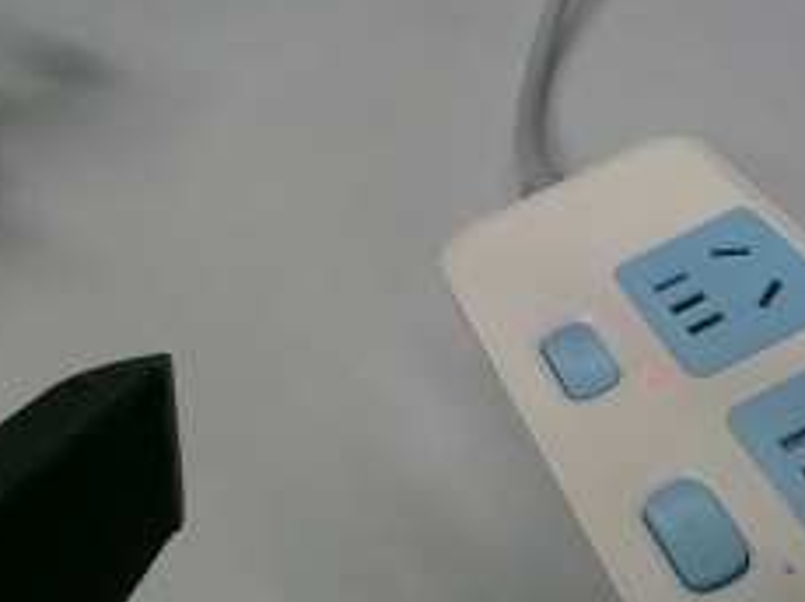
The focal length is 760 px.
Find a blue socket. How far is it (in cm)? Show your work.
Position in the image: (726, 288)
Edges: (651, 326), (799, 253)
Span in the image = √((799 - 651)² + (326 - 253)²) = 165 px
Real span ≈ 3.3 cm
Distance = focal length · real span / span in the image = 760 · 3.3 / 165 = 15.2 cm
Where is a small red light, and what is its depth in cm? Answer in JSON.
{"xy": [652, 376], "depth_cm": 14.4}
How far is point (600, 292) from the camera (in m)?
0.160
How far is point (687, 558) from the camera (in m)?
0.121
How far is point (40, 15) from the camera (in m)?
0.419
